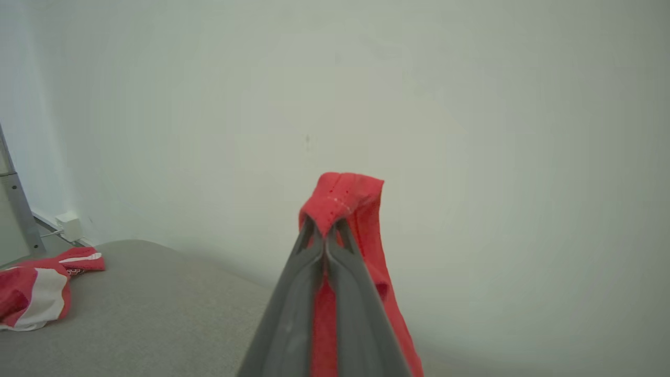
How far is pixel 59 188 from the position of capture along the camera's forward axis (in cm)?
91.0

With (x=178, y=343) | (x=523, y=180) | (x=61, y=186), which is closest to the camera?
(x=178, y=343)

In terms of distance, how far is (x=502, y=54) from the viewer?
324 mm

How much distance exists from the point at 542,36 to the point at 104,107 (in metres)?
0.959

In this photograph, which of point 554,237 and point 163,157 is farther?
point 163,157

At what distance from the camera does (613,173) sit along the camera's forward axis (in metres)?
0.311

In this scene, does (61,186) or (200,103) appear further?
(61,186)

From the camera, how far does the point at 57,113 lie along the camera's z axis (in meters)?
0.782

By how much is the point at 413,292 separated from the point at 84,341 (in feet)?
1.618

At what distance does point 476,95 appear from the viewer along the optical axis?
34.8 centimetres

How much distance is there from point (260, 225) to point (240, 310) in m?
0.218

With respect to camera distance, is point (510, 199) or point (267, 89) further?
point (267, 89)

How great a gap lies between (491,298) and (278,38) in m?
0.567

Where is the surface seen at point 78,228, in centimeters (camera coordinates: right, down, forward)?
(-96.7, 7.6, 93.3)

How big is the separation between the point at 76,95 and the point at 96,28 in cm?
22.2

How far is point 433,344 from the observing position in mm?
481

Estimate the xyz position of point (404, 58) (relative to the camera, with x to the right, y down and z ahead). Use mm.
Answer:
(102, -219, 371)

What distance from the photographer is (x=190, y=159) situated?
1.963ft

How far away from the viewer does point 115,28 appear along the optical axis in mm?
581

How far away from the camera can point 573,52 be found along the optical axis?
0.969ft

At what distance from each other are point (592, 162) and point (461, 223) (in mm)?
179

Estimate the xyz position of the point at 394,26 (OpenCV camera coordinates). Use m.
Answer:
(0.087, -0.261, 0.364)

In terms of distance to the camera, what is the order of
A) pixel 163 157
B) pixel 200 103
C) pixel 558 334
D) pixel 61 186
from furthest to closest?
1. pixel 61 186
2. pixel 163 157
3. pixel 200 103
4. pixel 558 334
